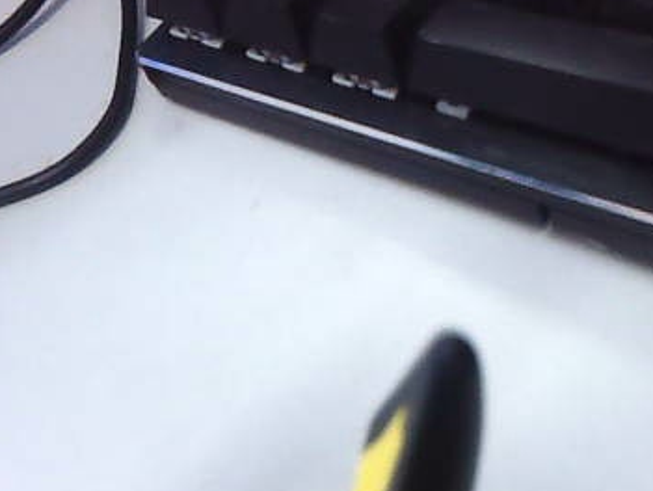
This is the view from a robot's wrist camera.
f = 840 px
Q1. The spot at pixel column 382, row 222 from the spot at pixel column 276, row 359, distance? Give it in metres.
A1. About 0.037 m.

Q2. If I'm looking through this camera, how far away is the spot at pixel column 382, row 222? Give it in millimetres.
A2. About 174 mm.

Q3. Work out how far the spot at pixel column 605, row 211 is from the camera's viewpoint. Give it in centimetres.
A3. About 13.9 cm.

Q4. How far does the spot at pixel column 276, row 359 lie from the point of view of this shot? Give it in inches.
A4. About 6.2 in.

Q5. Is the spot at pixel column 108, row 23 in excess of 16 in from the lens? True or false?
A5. False.

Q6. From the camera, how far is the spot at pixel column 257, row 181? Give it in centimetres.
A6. About 19.0 cm.

